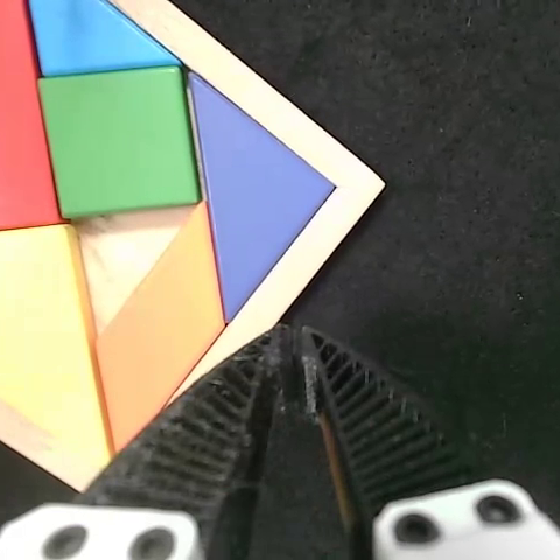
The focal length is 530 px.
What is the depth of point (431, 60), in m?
0.15
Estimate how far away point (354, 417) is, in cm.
10.1
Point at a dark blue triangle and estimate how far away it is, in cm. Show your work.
Pixel: (250, 197)
Edge pixels: (207, 199), (328, 180)
Apparent size = sqrt((328 - 207)^2 + (199 - 180)^2) = 122 px
Actual size ≈ 3.4 cm
Distance = focal length * actual size / apparent size = 530 * 3.4 / 122 = 14.8 cm
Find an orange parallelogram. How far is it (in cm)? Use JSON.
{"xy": [161, 334], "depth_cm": 15.0}
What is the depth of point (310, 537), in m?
0.16
